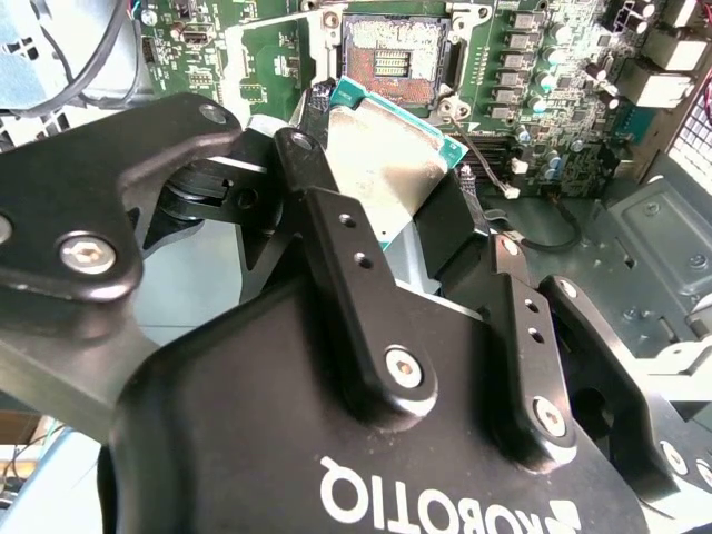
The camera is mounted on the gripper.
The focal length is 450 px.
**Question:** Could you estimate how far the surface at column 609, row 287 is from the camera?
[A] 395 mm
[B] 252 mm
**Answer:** [B]

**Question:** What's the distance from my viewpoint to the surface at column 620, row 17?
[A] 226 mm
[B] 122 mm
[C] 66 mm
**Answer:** [A]

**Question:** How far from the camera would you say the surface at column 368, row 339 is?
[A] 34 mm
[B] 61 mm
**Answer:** [B]

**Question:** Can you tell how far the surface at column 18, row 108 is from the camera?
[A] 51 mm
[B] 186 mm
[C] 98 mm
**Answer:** [B]

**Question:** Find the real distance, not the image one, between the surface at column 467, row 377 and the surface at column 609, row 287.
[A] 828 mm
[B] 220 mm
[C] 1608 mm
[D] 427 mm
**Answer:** [B]

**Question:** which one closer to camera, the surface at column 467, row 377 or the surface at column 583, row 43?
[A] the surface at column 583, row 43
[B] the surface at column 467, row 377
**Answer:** [B]

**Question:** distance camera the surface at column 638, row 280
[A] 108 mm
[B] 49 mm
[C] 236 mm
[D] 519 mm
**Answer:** [C]

